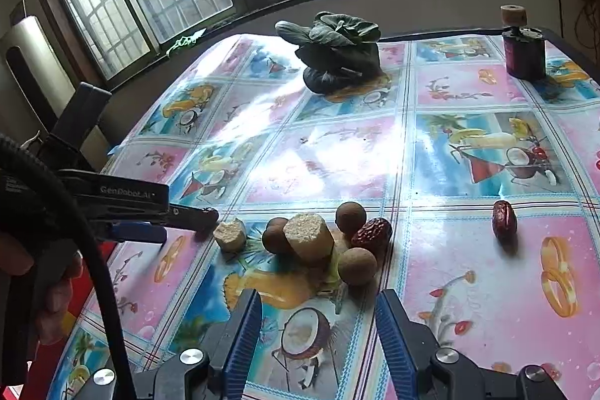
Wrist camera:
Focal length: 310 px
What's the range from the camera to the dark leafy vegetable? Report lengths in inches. ~15.1 in
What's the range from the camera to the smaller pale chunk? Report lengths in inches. ~9.2 in
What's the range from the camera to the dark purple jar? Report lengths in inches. ~10.5 in
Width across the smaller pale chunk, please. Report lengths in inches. ~1.0 in
